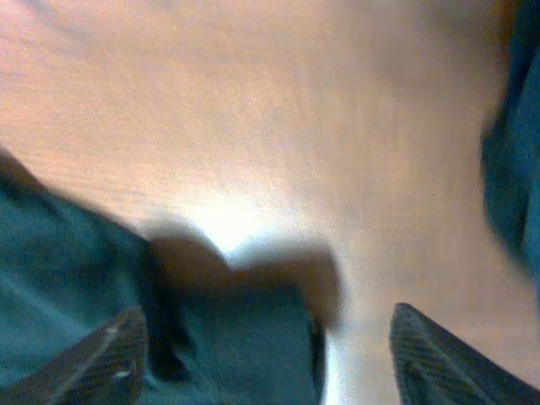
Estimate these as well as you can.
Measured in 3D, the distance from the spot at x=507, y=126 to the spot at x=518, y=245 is 8 cm.
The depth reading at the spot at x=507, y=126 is 21 cm.
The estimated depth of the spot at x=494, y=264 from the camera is 24 cm.
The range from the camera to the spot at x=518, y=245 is 23 cm.
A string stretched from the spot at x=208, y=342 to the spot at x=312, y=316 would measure 8 cm.
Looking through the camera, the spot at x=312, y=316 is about 27 cm away.
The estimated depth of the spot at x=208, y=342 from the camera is 24 cm.
